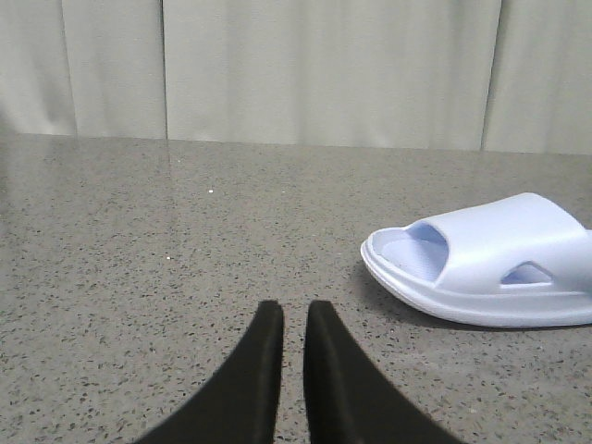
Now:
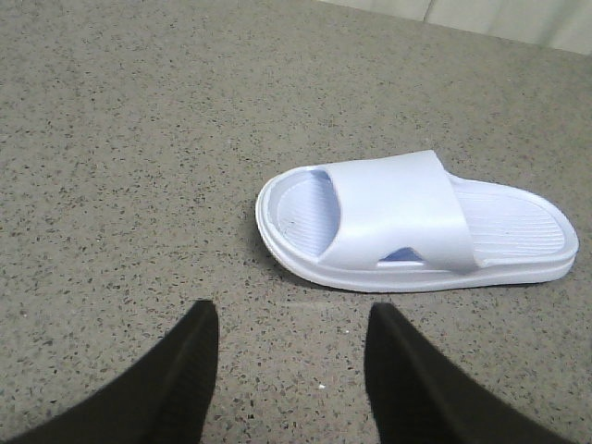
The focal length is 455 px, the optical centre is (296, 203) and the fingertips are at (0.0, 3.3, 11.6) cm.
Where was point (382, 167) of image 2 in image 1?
[485, 210]
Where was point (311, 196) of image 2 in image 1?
[413, 248]
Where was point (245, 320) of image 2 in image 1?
[369, 353]
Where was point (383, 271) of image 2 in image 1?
[509, 295]
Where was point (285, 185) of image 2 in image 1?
[385, 238]
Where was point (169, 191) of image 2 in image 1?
[275, 263]
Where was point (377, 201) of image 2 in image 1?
[484, 229]
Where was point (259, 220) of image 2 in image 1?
[366, 257]
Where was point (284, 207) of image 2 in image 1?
[388, 254]
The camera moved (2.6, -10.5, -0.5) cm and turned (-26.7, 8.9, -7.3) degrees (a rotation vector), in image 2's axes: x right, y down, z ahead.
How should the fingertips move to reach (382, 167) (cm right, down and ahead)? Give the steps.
Same point in image 1: (485, 210)
Lens distortion: small
Corrected for the turn = (485, 210) rotated by (26.7, -8.9, 7.3) degrees = (431, 11)
Parallax in y = 11 - 167 = -156 px
Pixels from centre = 11 - 203 = -192 px
Depth = (focal length · move down - pixels from centre · move ahead) / parallax = (455 · (-10.5) - (-192) · (-0.5)) / (-156) = (-4777.5 - 96) / (-156) = -4873.5 / (-156) = 31.2 cm
Right of the camera = (x - centre x) · depth / focal length = (382 - 296) · 31.2 / 455 = 5.9 cm
Down from the camera = (y - centre y) · depth / focal length = (167 - 203) · 31.2 / 455 = -2.5 cm
Offset = (right, down, depth) - fingertips = (5.9, -2.5, 31.2) - (0.0, 3.3, 11.6) = (5.9, -5.8, 19.6) cm
Is that point where the fingertips would close? no
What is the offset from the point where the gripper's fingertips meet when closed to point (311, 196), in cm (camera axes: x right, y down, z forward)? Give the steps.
Same point in image 1: (413, 248)
Lens distortion: small
Corrected for the turn = (413, 248) rotated by (26.7, -8.9, 7.3) degrees = (351, 41)
Parallax in y = 41 - 196 = -155 px
Pixels from centre = 41 - 203 = -162 px
Depth = (focal length · move down - pixels from centre · move ahead) / parallax = (455 · (-10.5) - (-162) · (-0.5)) / (-155) = (-4777.5 - 81) / (-155) = -4858.5 / (-155) = 31.3 cm
Right of the camera = (x - centre x) · depth / focal length = (311 - 296) · 31.3 / 455 = 1.0 cm
Down from the camera = (y - centre y) · depth / focal length = (196 - 203) · 31.3 / 455 = -0.5 cm
Offset = (right, down, depth) - fingertips = (1.0, -0.5, 31.3) - (0.0, 3.3, 11.6) = (1.0, -3.8, 19.7) cm
Is that point where the fingertips would close? no
